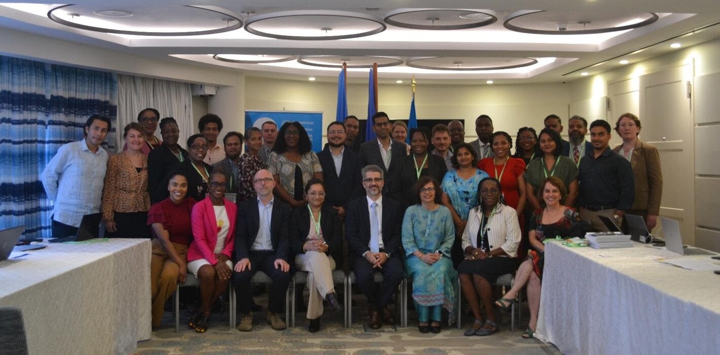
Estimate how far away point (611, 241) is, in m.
4.30
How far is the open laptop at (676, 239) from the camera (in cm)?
406.2
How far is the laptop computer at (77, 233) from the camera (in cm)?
462.9
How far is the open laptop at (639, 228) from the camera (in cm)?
462.1
